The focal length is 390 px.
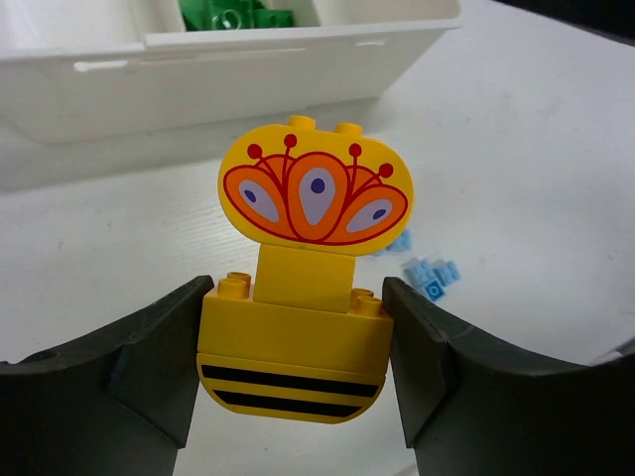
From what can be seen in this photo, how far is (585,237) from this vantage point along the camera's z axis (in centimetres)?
36.4

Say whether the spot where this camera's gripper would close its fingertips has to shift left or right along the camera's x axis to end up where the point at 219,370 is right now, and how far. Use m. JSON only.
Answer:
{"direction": "left", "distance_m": 0.026}

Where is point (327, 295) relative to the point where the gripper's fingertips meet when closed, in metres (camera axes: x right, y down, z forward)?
(0.009, 0.000, -0.023)

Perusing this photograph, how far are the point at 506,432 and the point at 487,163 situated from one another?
32.6 cm

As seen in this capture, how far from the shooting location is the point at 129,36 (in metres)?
0.273

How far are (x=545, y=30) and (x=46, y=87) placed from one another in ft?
1.539

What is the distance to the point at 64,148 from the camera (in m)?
0.246

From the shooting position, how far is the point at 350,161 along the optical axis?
121 millimetres

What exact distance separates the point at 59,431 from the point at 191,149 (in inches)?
9.21

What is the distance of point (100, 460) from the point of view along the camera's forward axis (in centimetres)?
7.6

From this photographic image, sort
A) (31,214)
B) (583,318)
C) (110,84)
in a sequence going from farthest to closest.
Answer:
(583,318)
(31,214)
(110,84)

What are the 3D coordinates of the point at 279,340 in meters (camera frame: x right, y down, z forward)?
(-0.013, 0.031, 0.125)

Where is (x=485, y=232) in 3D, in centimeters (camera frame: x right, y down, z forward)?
(14.1, -0.9, 32.9)

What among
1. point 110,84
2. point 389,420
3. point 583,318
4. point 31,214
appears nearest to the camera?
point 110,84

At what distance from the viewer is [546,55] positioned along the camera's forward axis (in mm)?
408

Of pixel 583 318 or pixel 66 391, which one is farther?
pixel 583 318

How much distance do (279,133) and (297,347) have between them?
68 millimetres

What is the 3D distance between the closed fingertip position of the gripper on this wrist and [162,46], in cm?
13.4

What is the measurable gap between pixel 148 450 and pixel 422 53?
27.5 centimetres

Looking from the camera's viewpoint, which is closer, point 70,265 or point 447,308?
point 70,265

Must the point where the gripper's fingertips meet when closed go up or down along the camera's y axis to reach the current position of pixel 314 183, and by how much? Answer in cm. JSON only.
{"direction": "up", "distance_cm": 3.5}

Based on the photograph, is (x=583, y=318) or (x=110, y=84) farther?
(x=583, y=318)

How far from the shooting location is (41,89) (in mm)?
189

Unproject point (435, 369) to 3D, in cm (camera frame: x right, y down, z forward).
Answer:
(2.8, 3.1, 9.5)

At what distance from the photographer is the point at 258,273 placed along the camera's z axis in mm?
124

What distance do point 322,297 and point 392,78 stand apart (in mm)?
228

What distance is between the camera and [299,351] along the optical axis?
12.5 centimetres
